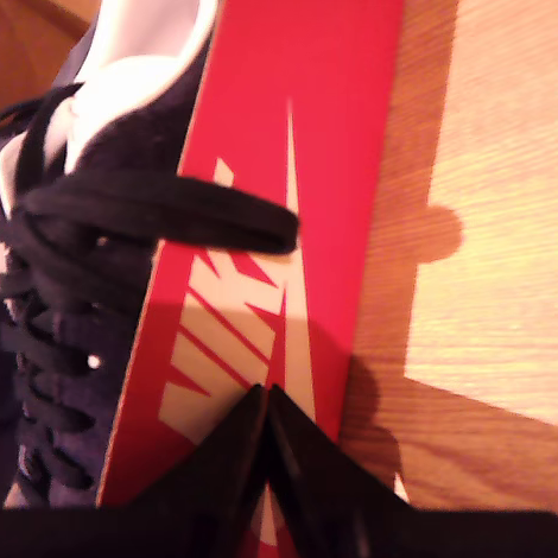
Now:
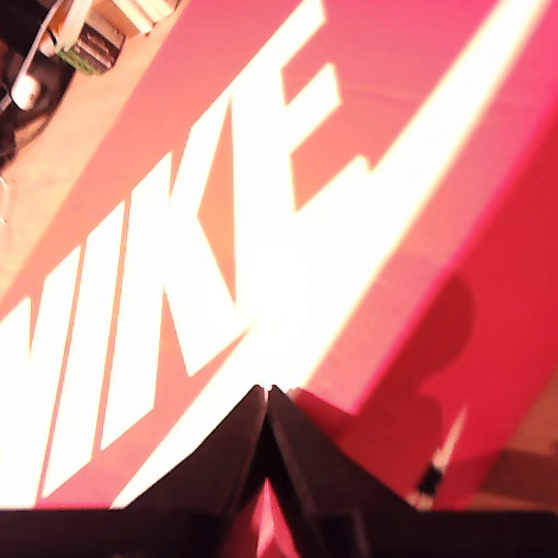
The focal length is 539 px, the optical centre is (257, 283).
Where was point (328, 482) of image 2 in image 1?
on the gripper
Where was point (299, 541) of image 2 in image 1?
on the gripper
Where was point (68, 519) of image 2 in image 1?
on the gripper
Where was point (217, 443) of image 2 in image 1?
on the gripper
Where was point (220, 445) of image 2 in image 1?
on the gripper
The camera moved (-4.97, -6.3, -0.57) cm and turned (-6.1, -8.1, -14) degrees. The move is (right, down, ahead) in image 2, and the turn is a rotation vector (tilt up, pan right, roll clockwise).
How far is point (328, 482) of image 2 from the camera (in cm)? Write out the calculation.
In image 1: it moves with the camera, so can't triangulate
Depth: about 8.6 cm
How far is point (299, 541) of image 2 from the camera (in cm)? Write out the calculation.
In image 1: it moves with the camera, so can't triangulate
Depth: about 8.7 cm
